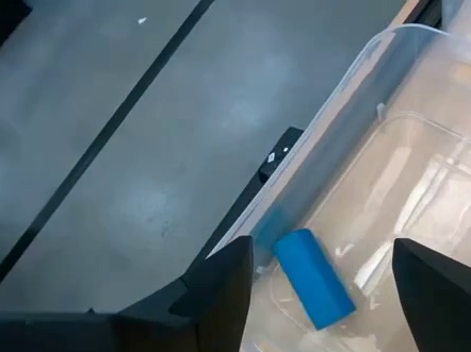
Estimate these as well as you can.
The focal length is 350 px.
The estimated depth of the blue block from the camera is 21.7 cm.
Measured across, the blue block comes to 3.0 cm.
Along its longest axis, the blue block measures 6.3 cm.
